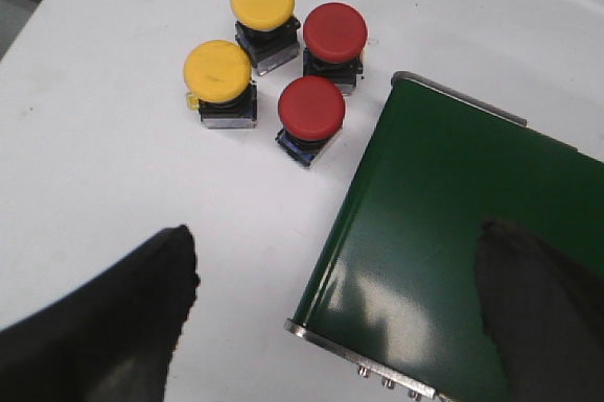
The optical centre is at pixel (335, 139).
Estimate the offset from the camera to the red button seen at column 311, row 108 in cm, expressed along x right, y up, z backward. (-1.3, 1.8, -28.5)
